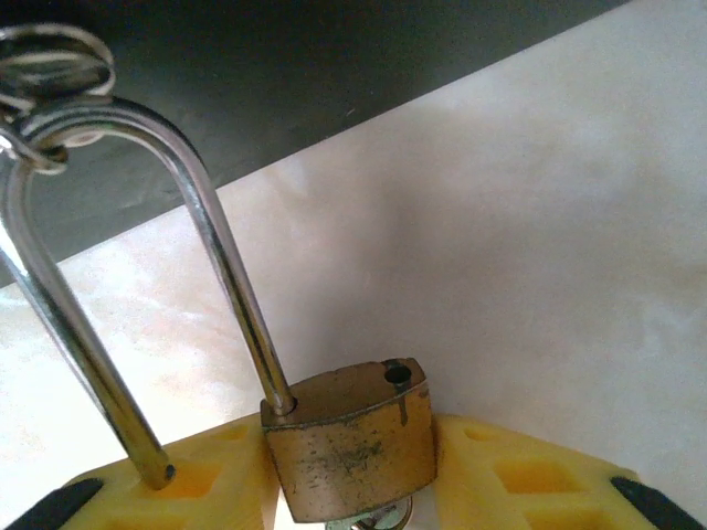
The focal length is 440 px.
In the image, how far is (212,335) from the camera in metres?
0.102

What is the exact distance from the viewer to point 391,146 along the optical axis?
9.4 centimetres

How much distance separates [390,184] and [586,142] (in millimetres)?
40

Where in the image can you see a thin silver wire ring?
[50,64]

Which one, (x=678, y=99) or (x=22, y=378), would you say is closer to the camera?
(x=678, y=99)

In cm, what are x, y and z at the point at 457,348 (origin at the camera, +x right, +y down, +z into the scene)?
(2.2, 1.7, 9.2)

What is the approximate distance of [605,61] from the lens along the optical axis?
0.281 feet

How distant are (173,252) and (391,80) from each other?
0.207ft

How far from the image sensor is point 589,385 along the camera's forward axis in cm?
8.7

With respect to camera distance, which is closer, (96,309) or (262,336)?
(262,336)

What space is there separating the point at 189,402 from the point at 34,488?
0.168ft

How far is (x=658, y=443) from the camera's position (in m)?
0.085

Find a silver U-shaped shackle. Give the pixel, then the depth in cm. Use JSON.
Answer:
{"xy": [244, 298], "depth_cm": 6.9}

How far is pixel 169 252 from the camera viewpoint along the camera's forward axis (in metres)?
0.104

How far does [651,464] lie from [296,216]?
3.50 inches

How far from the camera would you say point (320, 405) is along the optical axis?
0.262 ft

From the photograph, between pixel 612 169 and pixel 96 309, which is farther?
pixel 96 309

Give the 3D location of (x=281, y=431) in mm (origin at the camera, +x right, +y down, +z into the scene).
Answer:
(-13, 28, 76)

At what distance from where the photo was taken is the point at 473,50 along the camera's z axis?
8.2 cm
